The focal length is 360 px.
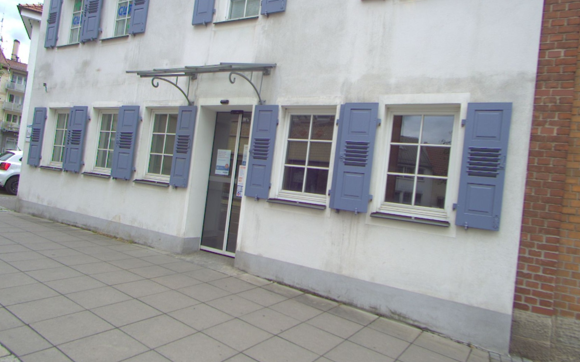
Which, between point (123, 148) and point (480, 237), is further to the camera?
point (123, 148)

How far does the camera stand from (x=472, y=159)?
13.3ft

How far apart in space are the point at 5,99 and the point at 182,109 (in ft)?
179

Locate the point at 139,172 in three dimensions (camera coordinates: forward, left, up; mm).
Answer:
(6795, 2817, 162)

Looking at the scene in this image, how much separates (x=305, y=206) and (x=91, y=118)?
5247 millimetres

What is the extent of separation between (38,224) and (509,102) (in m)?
8.48

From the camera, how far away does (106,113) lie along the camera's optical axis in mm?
7633

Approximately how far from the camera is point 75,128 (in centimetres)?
765

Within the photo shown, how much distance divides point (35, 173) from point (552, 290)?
9914 millimetres

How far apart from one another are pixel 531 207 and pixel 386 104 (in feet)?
6.36

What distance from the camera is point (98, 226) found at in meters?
7.17

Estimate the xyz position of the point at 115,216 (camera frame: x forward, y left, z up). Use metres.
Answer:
(6.95, 3.34, -0.65)

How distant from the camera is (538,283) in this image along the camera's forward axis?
12.5ft

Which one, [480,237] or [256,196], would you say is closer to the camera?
[480,237]

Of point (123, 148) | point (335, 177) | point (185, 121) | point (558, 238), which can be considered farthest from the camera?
point (123, 148)

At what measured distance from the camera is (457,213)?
411 centimetres

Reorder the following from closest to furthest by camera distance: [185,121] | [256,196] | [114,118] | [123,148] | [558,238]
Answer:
[558,238] → [256,196] → [185,121] → [123,148] → [114,118]

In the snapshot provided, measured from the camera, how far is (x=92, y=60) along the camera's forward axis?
25.4ft

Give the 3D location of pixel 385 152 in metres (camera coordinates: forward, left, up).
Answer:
(4.72, -1.24, 0.35)

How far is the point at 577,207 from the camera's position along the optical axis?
3.80m

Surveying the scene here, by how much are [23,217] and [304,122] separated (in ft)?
21.4

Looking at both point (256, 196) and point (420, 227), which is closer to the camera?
point (420, 227)

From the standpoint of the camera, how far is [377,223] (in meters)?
4.54
